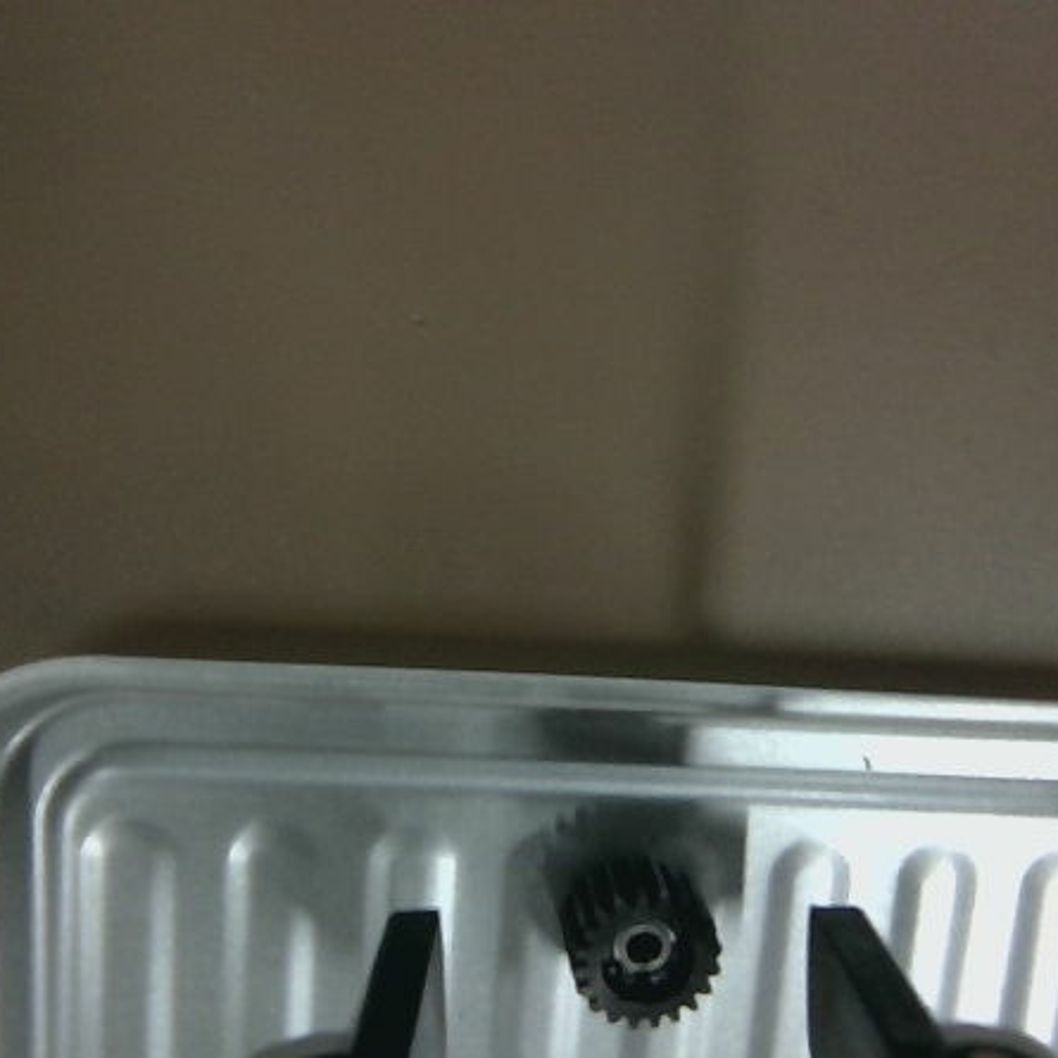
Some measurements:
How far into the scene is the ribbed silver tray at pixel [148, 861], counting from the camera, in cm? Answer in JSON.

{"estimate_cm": 15.9}

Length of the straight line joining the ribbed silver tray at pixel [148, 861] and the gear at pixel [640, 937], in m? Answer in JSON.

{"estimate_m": 0.072}

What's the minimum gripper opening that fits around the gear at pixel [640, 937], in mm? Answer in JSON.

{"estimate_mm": 21}

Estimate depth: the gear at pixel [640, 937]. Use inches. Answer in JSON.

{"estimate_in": 6.3}

